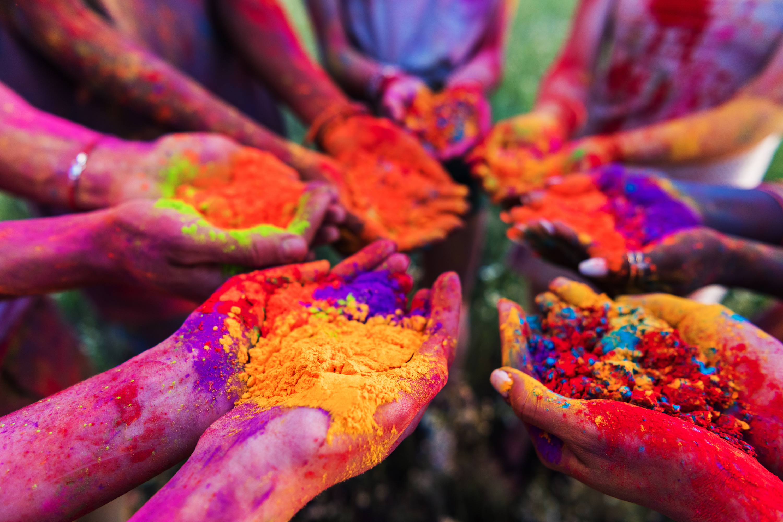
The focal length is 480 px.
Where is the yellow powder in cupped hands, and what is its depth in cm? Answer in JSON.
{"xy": [337, 367], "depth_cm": 23.7}
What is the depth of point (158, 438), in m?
0.222
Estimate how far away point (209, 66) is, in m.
0.506
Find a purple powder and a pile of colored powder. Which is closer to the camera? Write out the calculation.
Purple powder: pixel (642, 203), depth: about 36.8 cm
Pile of colored powder: pixel (631, 365), depth: about 25.1 cm
Compare the depths: 25.1 < 36.8
Answer: pile of colored powder
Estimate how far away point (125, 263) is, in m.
0.297
